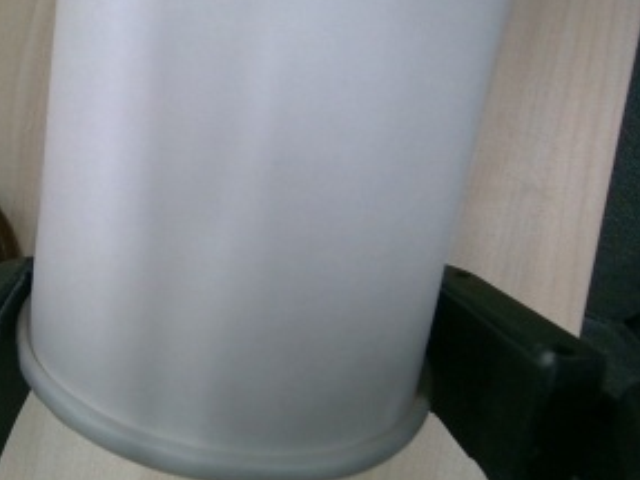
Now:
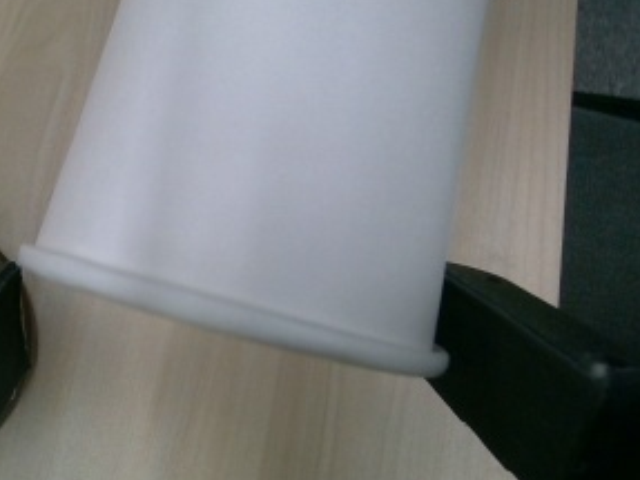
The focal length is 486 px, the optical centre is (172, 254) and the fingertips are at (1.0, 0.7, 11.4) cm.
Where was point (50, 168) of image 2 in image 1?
[31, 95]
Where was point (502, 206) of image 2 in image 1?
[545, 129]
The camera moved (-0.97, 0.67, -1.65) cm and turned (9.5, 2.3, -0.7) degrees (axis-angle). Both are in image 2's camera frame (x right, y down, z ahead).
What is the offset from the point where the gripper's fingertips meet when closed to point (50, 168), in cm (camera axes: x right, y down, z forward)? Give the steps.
In image 1: (31, 95)
Lens distortion: small
Without the rotation = (31, 95) rotated by (-9.5, -2.3, 0.7) degrees = (17, 177)
Disparity in x = 17 − 50 = -33 px
Pixels from centre = 17 − 172 = -155 px
Depth = (focal length × move right − pixels from centre × move ahead) / disparity = (486 × (-0.97) − (-155) × (-1.65)) / (-33) = (-471.42 − 255.75) / (-33) = -727.17 / (-33) = 22.0 cm
Right of the camera = (x − centre x) × depth / focal length = (50 − 172) × 22.0 / 486 = -5.5 cm
Down from the camera = (y − centre y) × depth / focal length = (168 − 254) × 22.0 / 486 = -3.9 cm
Offset = (right, down, depth) − fingertips = (-5.5, -3.9, 22.0) − (1.0, 0.7, 11.4) = (-6.5, -4.6, 10.6) cm
Between the fingers? no
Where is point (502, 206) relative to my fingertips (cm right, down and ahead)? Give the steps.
In image 1: (545, 129)
Lens distortion: small
Without the rotation = (545, 129) rotated by (-9.5, -2.3, 0.7) degrees = (507, 219)
Disparity in y = 219 − 206 = 13 px
Pixels from centre = 219 − 254 = -35 px
Depth = (focal length × move down − pixels from centre × move ahead) / disparity = (486 × 0.67 − (-35) × (-1.65)) / 13 = (325.62 − 57.75) / 13 = 267.87 / 13 = 20.6 cm
Right of the camera ≈ 14.2 cm
Down from the camera ≈ -2.1 cm
Offset = (right, down, depth) − fingertips = (14.2, -2.1, 20.6) − (1.0, 0.7, 11.4) = (13.2, -2.8, 9.2) cm
Between the fingers? no
